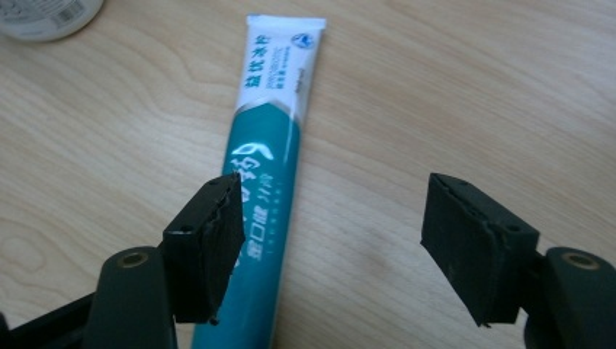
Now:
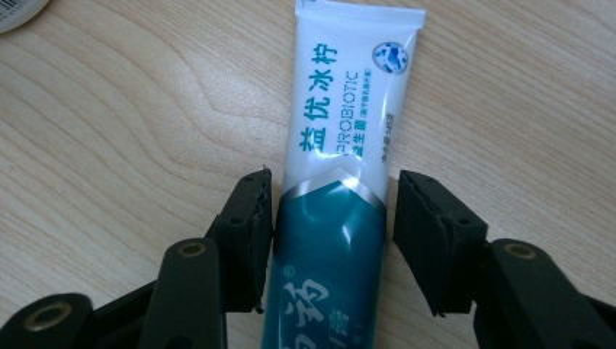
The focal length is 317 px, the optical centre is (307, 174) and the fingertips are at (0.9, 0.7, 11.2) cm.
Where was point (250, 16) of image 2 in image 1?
[221, 29]
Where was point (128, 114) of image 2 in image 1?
[135, 84]
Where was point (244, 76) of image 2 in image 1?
[214, 61]
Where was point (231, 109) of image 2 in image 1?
[205, 79]
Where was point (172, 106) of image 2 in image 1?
[165, 79]
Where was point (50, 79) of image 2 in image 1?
[83, 65]
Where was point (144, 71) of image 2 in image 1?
[147, 60]
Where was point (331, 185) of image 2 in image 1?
[263, 105]
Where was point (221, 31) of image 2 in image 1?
[201, 36]
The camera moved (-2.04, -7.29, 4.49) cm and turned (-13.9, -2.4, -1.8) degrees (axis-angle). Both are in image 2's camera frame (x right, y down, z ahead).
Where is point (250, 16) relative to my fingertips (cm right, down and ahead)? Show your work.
Match in image 1: (221, 29)
Lens distortion: small
Corrected for the turn = (221, 29) rotated by (13.9, 2.4, 1.8) degrees = (229, -79)
Parallax in y = -79 - 16 = -95 px
Pixels from centre = -79 - 174 = -253 px
Depth = (focal length * move down - pixels from centre * move ahead) / parallax = (317 * (-7.29) - (-253) * 4.49) / (-95) = (-2310.93 - (-1135.97)) / (-95) = -1174.96 / (-95) = 12.4 cm
Right of the camera = (x - centre x) * depth / focal length = (250 - 307) * 12.4 / 317 = -2.2 cm
Down from the camera = (y - centre y) * depth / focal length = (16 - 174) * 12.4 / 317 = -6.2 cm
From the fingertips = (right, down, depth) - fingertips = (-2.2, -6.2, 12.4) - (0.9, 0.7, 11.2) = (-3.1, -6.9, 1.2) cm
Between the fingers? no
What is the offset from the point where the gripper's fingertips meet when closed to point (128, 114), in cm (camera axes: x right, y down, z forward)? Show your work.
Match in image 1: (135, 84)
Lens distortion: small
Corrected for the turn = (135, 84) rotated by (13.9, 2.4, 1.8) degrees = (139, -10)
Parallax in y = -10 - 114 = -124 px
Pixels from centre = -10 - 174 = -184 px
Depth = (focal length * move down - pixels from centre * move ahead) / parallax = (317 * (-7.29) - (-184) * 4.49) / (-124) = (-2310.93 - (-826.16)) / (-124) = -1484.77 / (-124) = 12.0 cm
Right of the camera = (x - centre x) * depth / focal length = (128 - 307) * 12.0 / 317 = -6.8 cm
Down from the camera = (y - centre y) * depth / focal length = (114 - 174) * 12.0 / 317 = -2.3 cm
From the fingertips = (right, down, depth) - fingertips = (-6.8, -2.3, 12.0) - (0.9, 0.7, 11.2) = (-7.7, -3.0, 0.8) cm
Between the fingers? no
